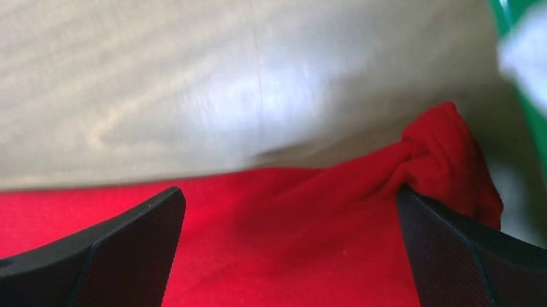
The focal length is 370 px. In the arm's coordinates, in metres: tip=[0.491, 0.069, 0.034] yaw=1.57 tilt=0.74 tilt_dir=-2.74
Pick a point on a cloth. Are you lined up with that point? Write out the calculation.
Cloth: at (301, 295)
Spot straight below the gripper: (300, 184)
Offset right in the image ~ 0.000 m
Offset up in the image ~ -0.054 m
Image right, in the arm's axes = (cos(yaw), sin(yaw)) = (cos(1.57), sin(1.57)) = (0.001, 1.000)
Image up, in the arm's axes = (-sin(yaw), cos(yaw)) = (-1.000, 0.001)
Move = offset right * image right + offset up * image up = 0.000 * (0.001, 1.000) + (-0.054) * (-1.000, 0.001) = (0.054, 0.000) m
Target = tip + move = (0.491, 0.069) + (0.054, 0.000) = (0.545, 0.069) m
Distance to move = sqrt(0.054**2 + 0.000**2) = 0.054 m
Lined up (within 0.02 m)? 0.054 >= 0.02, so no
